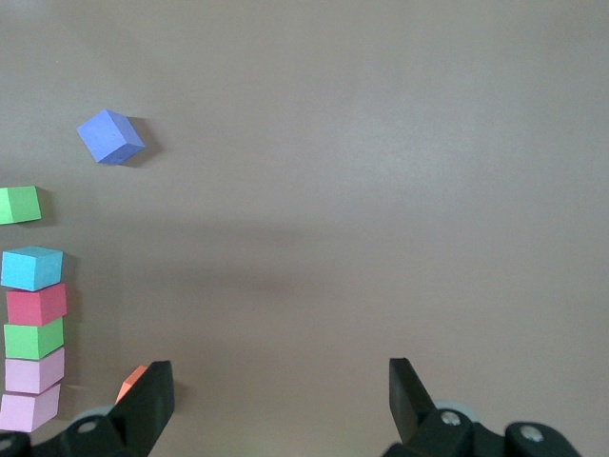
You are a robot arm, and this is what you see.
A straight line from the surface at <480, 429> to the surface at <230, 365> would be 632 millimeters long.
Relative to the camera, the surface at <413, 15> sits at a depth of 574 millimeters.
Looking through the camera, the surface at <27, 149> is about 649 millimeters away.
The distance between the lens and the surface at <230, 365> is 677 millimeters.
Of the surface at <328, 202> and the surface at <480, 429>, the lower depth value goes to the surface at <480, 429>.
